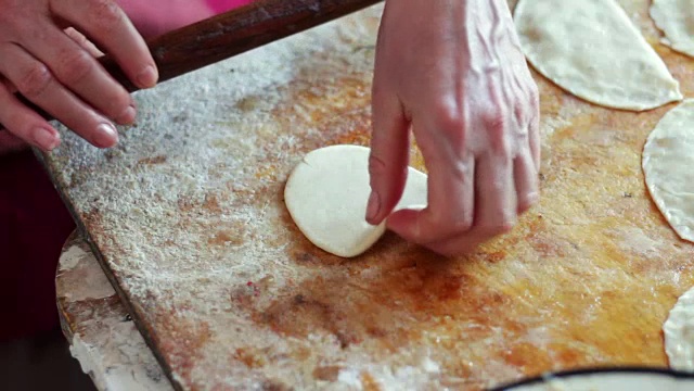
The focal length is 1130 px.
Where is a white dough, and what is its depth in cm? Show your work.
Location: (341, 199)
Edge pixels: (284, 198), (426, 201)
Size in the image = √((426 - 284)² + (201 - 198)²) = 142 px
Actual size ≈ 8.0 cm
Distance from the camera = focal length × actual size / size in the image = 1130 × 8.0 / 142 = 63.7 cm
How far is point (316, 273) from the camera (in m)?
0.607
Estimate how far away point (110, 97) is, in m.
0.609
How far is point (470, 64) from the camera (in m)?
0.578
